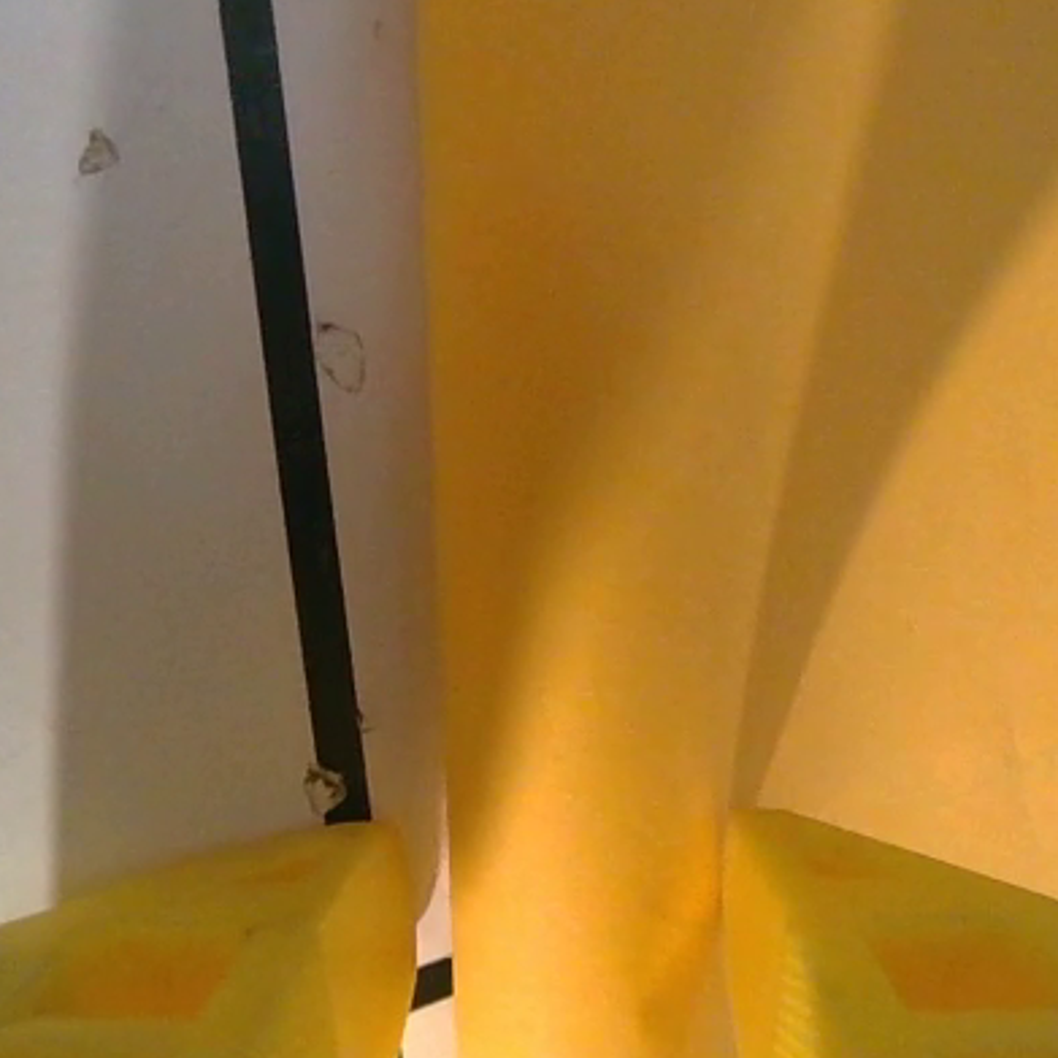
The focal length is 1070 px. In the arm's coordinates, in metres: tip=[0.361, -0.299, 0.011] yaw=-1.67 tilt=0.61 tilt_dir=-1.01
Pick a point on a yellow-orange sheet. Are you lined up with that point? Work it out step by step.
Yellow-orange sheet: pixel (799, 98)
Going straight down, the gripper lands at: (539, 850)
Offset right in the picture ≈ 0.026 m
Offset up in the picture ≈ 0.067 m
Picture right, in the arm's axes = (cos(yaw), sin(yaw)) = (cos(-1.67), sin(-1.67)) = (-0.099, -0.995)
Picture up, in the arm's axes = (-sin(yaw), cos(yaw)) = (0.995, -0.099)
Move = offset right × picture right + offset up × picture up = 0.026 × (-0.099, -0.995) + 0.067 × (0.995, -0.099) = (0.064, -0.033) m
Target = tip + move = (0.361, -0.299) + (0.064, -0.033) = (0.425, -0.332) m
Distance to move = √(0.064² + (-0.033)²) = 0.072 m
Lined up (within 0.02 m)? 0.072 ≥ 0.02, so no
